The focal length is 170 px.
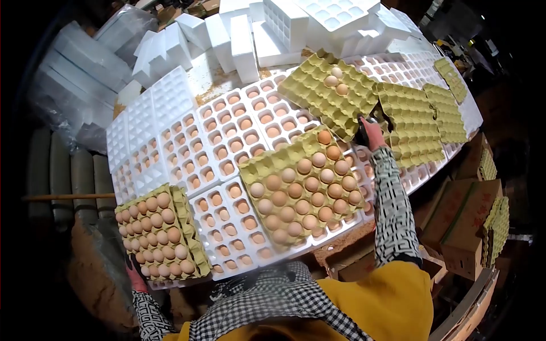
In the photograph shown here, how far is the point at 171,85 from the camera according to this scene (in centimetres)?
58.0

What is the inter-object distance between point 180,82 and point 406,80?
40.11 inches

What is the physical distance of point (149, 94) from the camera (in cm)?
57.0

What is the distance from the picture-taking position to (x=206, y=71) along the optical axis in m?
0.65

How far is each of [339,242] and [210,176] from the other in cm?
111.9

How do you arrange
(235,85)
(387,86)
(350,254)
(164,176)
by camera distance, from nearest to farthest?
(387,86), (164,176), (235,85), (350,254)

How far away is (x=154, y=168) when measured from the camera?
539 mm

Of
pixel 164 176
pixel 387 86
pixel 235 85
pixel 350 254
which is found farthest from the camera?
pixel 350 254

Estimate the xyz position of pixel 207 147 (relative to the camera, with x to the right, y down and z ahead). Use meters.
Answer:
(-0.222, -0.093, 0.539)

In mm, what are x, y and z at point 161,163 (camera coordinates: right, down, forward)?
(-417, -42, 542)

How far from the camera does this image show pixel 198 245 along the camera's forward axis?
0.47 metres

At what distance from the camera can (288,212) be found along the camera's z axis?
0.47 m

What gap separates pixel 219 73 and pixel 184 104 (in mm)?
221

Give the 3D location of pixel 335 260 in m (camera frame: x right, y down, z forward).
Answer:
(0.498, 0.692, 1.242)

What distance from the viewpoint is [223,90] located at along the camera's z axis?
0.63 meters

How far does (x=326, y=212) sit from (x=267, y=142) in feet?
0.91

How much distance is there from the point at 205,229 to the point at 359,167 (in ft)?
1.78

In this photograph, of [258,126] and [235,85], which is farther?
[235,85]

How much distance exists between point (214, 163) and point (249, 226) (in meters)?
0.23

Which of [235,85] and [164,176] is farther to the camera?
[235,85]

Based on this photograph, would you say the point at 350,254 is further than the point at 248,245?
Yes

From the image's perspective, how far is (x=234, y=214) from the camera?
0.52m

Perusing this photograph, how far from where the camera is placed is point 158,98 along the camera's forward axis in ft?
1.88
